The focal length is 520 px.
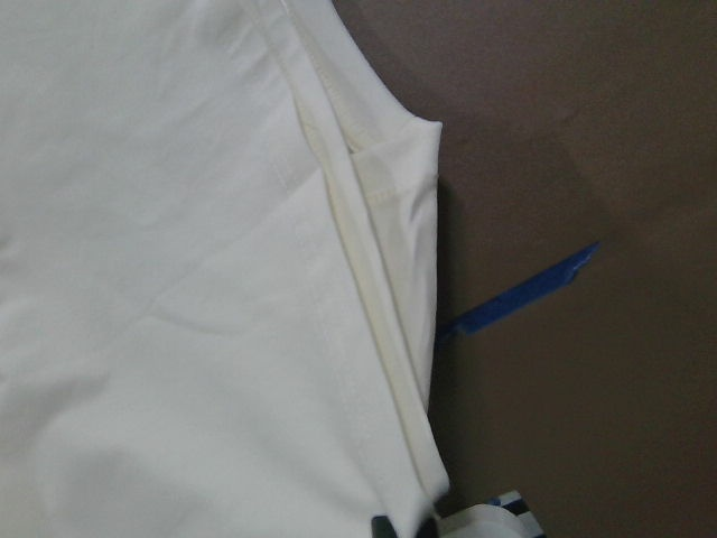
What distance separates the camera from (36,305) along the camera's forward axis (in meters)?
0.310

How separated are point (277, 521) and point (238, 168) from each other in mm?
171

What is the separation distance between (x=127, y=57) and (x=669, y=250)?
0.286m

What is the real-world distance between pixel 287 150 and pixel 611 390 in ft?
0.635

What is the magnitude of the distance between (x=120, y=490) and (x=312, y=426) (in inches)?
4.93

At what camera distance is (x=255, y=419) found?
10.06 inches

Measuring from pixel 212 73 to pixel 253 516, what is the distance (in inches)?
8.60

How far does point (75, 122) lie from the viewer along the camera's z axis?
290mm

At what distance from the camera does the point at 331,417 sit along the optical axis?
0.734ft

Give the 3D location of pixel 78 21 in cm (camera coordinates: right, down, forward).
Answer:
(-15.3, -13.4, 28.1)

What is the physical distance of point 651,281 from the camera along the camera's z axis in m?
0.234

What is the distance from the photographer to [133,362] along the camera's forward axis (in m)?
0.292

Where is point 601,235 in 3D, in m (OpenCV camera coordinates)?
(0.110, -0.014, 0.237)

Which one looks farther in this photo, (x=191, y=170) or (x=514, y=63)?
(x=191, y=170)

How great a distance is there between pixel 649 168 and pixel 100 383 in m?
0.305

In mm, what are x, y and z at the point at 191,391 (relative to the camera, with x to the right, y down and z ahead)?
(-90, 67, 277)

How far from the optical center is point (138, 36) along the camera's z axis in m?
0.273

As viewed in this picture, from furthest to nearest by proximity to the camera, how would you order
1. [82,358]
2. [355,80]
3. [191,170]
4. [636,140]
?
1. [82,358]
2. [191,170]
3. [355,80]
4. [636,140]

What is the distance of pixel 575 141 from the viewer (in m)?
0.235

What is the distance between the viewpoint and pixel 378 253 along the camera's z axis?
0.227 metres

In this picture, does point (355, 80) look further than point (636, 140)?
Yes

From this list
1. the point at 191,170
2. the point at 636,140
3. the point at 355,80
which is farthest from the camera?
the point at 191,170
